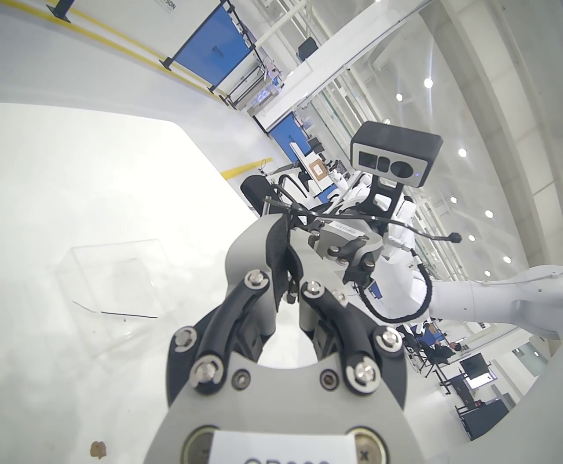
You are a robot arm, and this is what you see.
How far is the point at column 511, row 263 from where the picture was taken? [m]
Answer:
4.17
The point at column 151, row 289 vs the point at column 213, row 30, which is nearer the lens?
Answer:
point at column 151, row 289
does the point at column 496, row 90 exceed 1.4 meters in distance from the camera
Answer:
yes
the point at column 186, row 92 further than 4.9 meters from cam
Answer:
no
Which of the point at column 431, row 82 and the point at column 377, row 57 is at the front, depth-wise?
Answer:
point at column 431, row 82
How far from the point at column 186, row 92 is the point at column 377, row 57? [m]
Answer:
4.04
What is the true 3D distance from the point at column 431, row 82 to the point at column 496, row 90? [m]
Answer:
1.36
